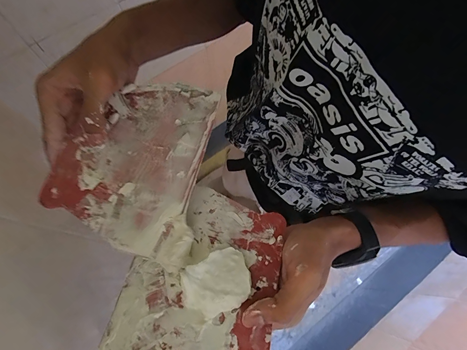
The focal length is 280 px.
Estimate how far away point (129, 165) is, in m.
0.26
